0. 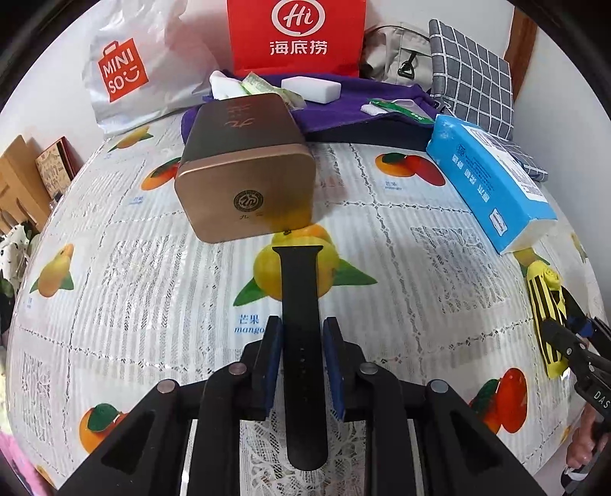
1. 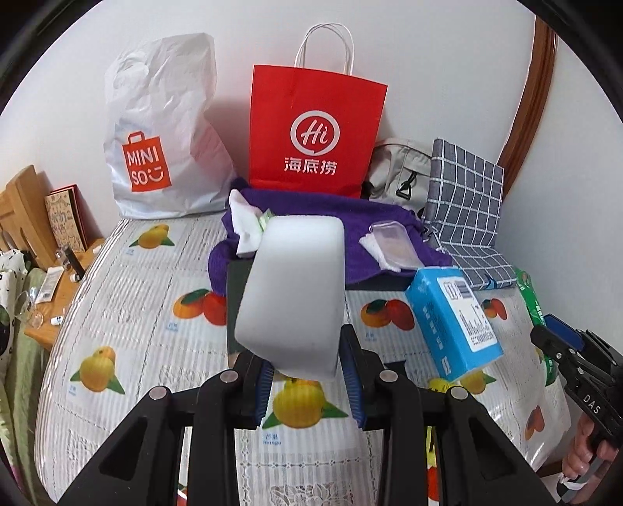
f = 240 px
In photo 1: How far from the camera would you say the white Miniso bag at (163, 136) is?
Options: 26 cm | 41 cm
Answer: 26 cm
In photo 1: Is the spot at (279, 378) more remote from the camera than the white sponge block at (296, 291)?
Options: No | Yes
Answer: Yes
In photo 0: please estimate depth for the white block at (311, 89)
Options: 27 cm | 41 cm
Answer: 27 cm
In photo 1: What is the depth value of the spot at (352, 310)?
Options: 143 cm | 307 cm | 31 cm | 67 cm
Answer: 31 cm
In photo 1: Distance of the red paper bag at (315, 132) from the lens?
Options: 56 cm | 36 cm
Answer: 36 cm
